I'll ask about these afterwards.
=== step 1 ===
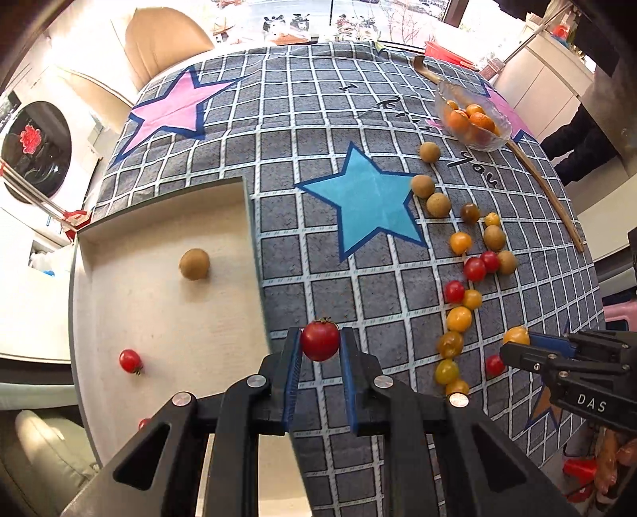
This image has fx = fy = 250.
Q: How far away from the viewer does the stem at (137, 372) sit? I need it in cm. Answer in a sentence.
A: The distance from the camera to the stem at (137, 372) is 16.0 cm.
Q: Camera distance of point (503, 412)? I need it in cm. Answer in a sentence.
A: The estimated depth of point (503, 412) from the camera is 17.5 cm.
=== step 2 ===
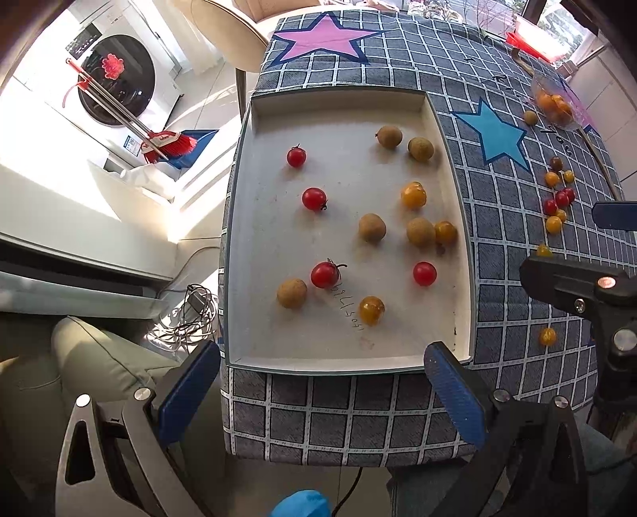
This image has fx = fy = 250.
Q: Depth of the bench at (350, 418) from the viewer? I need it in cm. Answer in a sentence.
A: In this image, the depth of the bench at (350, 418) is roughly 20.5 cm.
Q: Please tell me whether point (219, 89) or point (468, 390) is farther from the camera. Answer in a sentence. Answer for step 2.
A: Between point (219, 89) and point (468, 390), the object deeper in the scene is point (219, 89).
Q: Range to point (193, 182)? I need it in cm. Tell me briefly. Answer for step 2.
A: Along the camera's viewing axis, point (193, 182) is 91.0 cm out.
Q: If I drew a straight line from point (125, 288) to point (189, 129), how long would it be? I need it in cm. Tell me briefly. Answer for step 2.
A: The distance of point (125, 288) from point (189, 129) is about 84.4 cm.
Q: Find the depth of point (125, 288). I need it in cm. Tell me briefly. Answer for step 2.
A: Point (125, 288) has a depth from the camera of 65.7 cm.
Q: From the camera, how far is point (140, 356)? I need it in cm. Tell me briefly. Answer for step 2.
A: Point (140, 356) appears at a camera distance of 45.4 cm.
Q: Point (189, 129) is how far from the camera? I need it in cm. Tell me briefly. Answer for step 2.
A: The image puts point (189, 129) at a depth of 97.0 cm.
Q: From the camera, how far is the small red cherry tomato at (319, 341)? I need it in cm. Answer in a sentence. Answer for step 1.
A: From the lens, the small red cherry tomato at (319, 341) is about 11.3 cm away.
